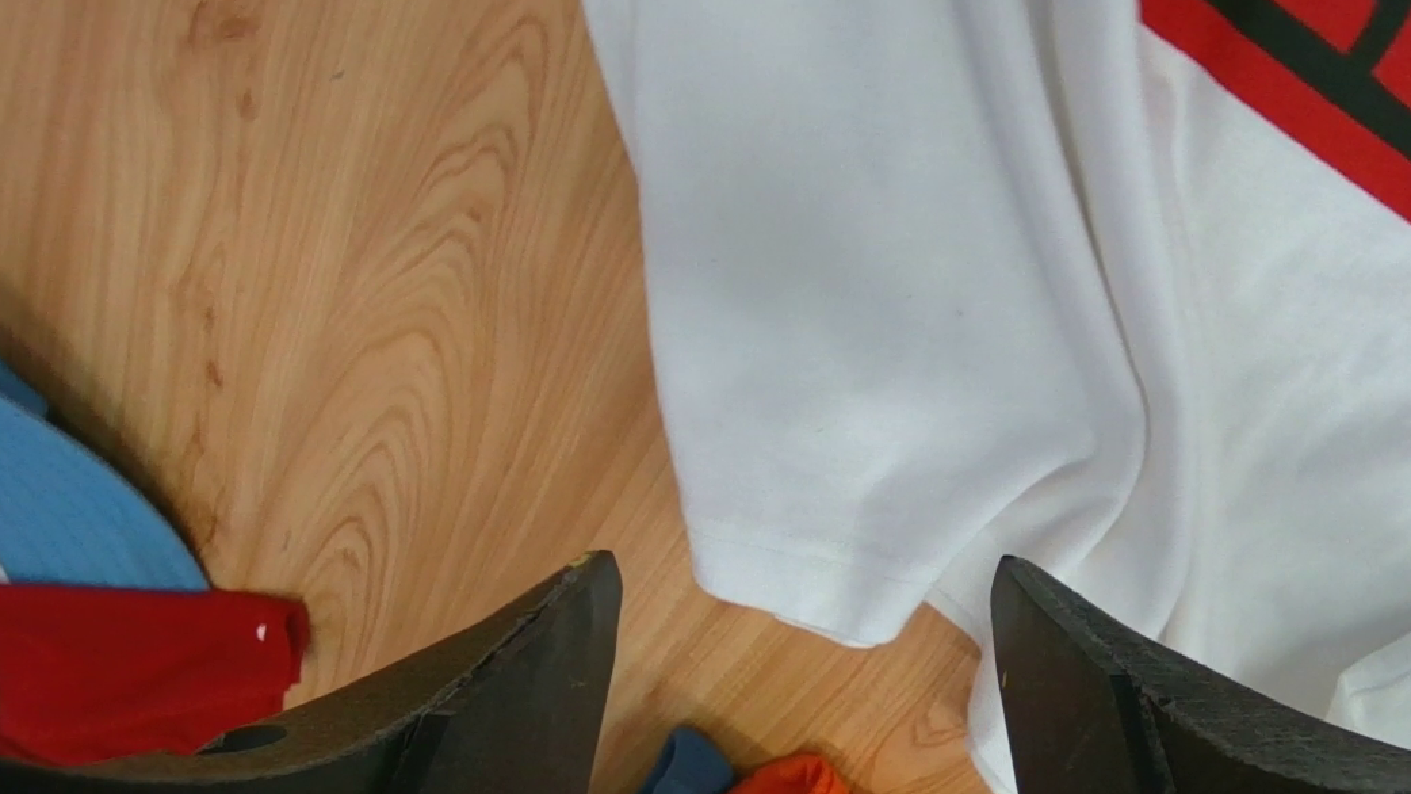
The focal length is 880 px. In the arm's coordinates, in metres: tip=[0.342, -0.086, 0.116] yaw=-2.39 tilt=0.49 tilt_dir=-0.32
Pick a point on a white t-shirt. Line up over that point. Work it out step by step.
White t-shirt: pixel (1138, 317)
Going straight down, the gripper lands at: (904, 377)
Gap right in the image ≈ 0.059 m
Gap up in the image ≈ 0.022 m
Image right, in the arm's axes = (cos(yaw), sin(yaw)) = (cos(-2.39), sin(-2.39)) = (-0.731, -0.683)
Image up, in the arm's axes = (-sin(yaw), cos(yaw)) = (0.683, -0.731)
Move = gap right × image right + gap up × image up = 0.059 × (-0.731, -0.683) + 0.022 × (0.683, -0.731) = (-0.028, -0.056) m
New position = tip + move = (0.342, -0.086) + (-0.028, -0.056) = (0.314, -0.142) m
Distance to move = √((-0.028)² + (-0.056)²) = 0.063 m
Already lined up (within 0.02 m)? 0.063 ≥ 0.02, so no
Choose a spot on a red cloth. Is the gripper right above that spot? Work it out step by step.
Red cloth: pixel (84, 674)
Going straight down, the gripper lands at: (904, 377)
Gap right in the image ≈ -0.289 m
Gap up in the image ≈ -0.128 m
Image right, in the arm's axes = (cos(yaw), sin(yaw)) = (cos(-2.39), sin(-2.39)) = (-0.731, -0.683)
Image up, in the arm's axes = (-sin(yaw), cos(yaw)) = (0.683, -0.731)
Move = gap right × image right + gap up × image up = -0.289 × (-0.731, -0.683) + (-0.128) × (0.683, -0.731) = (0.124, 0.291) m
New position = tip + move = (0.342, -0.086) + (0.124, 0.291) = (0.466, 0.205) m
Distance to move = √(0.124² + 0.291²) = 0.316 m
Lined up (within 0.02 m)? 0.316 ≥ 0.02, so no
